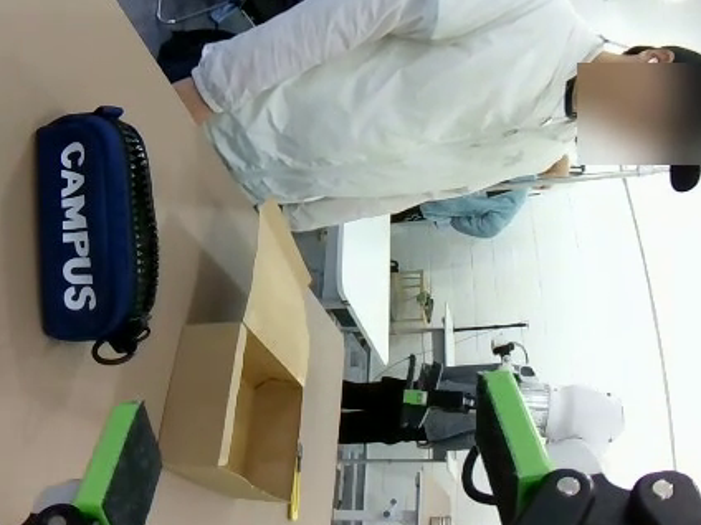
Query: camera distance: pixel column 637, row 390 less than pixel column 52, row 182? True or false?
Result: False
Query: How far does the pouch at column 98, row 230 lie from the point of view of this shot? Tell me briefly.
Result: It's 0.48m away.
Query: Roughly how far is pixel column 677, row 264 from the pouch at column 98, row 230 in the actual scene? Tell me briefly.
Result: Somewhere around 4.74m.
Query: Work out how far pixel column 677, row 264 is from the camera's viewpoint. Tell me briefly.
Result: The depth is 4.29m.
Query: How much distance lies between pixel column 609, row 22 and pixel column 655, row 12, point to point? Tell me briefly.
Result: 0.47m
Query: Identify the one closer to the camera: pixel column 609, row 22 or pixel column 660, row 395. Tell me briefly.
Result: Pixel column 660, row 395.
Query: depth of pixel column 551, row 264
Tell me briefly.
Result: I'd say 4.60m.
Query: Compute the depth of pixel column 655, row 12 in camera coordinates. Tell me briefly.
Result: Maybe 4.56m.
